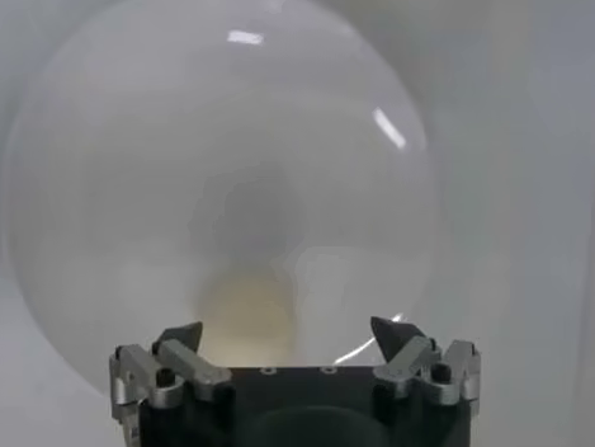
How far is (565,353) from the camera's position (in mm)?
446

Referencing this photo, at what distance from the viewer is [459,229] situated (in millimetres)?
391

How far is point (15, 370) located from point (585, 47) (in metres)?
0.569

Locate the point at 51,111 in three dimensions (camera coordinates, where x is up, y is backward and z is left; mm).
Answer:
(73, -260, 159)

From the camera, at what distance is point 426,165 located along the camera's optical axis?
35.3cm

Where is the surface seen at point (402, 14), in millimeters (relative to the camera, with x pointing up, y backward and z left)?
(175, -359, -88)

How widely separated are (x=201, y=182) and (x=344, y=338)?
0.171m

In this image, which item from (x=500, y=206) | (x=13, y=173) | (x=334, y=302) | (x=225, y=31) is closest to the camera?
(x=13, y=173)

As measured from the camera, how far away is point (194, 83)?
0.297 metres

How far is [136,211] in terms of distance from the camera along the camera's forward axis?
0.291 meters

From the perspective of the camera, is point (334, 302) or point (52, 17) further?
point (334, 302)

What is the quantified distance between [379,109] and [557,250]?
9.77 inches

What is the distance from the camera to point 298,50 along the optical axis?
31.1 cm

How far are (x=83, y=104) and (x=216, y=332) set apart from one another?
0.184 meters

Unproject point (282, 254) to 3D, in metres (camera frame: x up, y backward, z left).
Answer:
(-0.025, -0.330, 0.013)

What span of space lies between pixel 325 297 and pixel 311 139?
0.420 ft

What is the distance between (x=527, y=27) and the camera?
40.2 cm

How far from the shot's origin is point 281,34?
304 millimetres

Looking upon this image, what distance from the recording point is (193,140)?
302mm

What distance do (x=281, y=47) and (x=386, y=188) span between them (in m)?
0.137

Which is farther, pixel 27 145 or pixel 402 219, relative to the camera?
pixel 402 219

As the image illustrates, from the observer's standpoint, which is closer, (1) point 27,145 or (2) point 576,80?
(1) point 27,145

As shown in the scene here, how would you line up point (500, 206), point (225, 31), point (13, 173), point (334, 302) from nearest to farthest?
1. point (13, 173)
2. point (225, 31)
3. point (334, 302)
4. point (500, 206)
